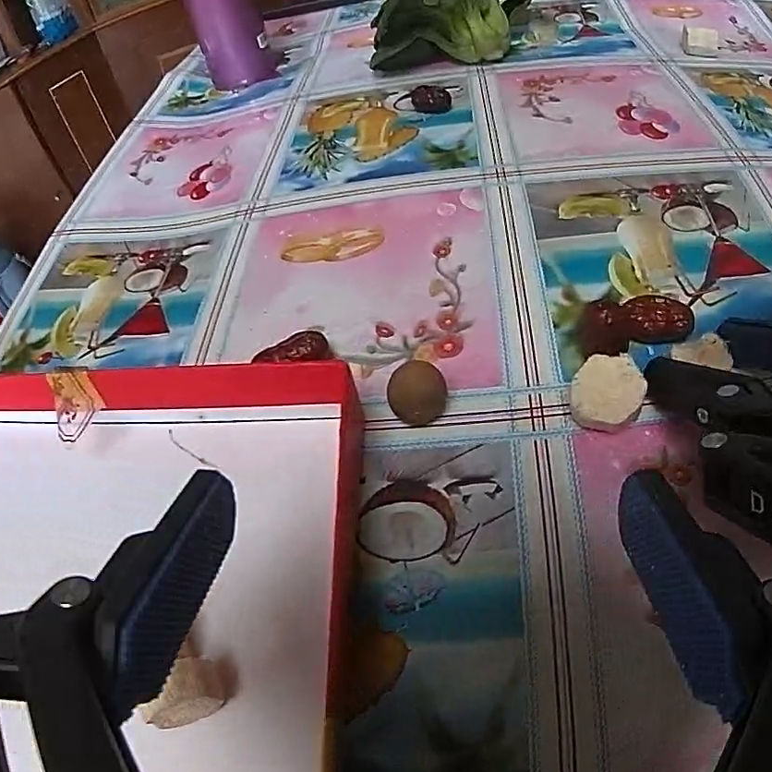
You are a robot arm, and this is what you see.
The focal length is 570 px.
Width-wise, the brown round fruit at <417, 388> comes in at 2 cm.
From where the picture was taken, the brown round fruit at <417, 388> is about 20 cm away.
